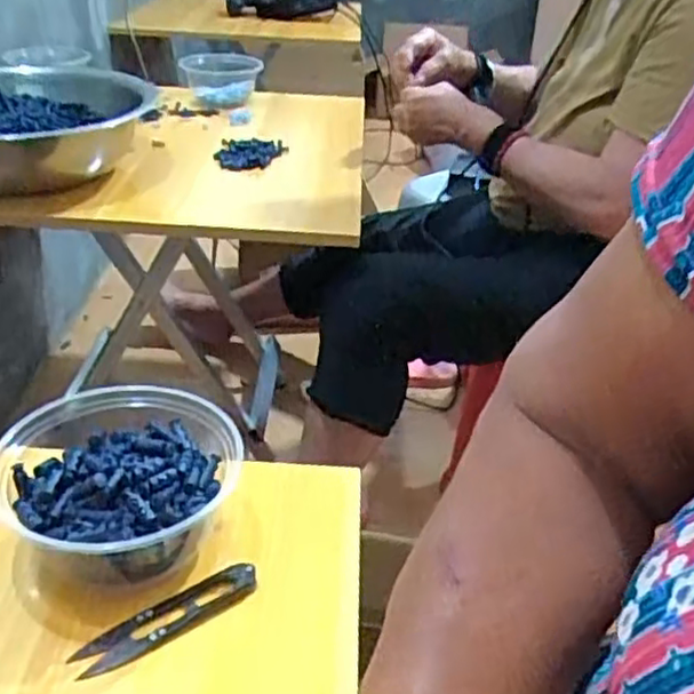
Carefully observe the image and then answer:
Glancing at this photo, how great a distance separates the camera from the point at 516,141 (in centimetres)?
98.1

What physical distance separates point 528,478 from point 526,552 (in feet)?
0.093

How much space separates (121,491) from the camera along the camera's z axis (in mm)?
418

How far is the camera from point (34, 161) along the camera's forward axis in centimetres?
83.6

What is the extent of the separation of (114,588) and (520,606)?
239mm

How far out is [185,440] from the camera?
47.6 centimetres

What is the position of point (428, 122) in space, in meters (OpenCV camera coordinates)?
(0.103, -0.285, 1.003)

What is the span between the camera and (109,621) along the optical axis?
0.414 m

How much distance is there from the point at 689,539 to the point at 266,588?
26.1 cm

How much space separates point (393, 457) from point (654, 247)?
3.491 feet

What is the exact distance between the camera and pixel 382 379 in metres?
0.985

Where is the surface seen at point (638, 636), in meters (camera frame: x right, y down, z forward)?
(0.086, 0.085, 0.236)

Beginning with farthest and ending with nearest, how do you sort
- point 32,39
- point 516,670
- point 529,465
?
point 32,39, point 529,465, point 516,670

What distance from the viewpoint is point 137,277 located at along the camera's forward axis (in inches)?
42.72

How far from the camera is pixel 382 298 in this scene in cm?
96.0

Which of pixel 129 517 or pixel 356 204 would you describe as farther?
pixel 356 204

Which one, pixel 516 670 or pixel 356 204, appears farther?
pixel 356 204

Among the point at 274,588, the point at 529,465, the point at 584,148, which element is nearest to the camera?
the point at 529,465

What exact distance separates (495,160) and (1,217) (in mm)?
595

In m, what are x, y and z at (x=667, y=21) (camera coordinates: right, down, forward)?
(0.341, -0.347, 0.845)

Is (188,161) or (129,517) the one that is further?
(188,161)

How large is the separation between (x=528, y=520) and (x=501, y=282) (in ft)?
2.308

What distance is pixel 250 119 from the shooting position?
1205mm
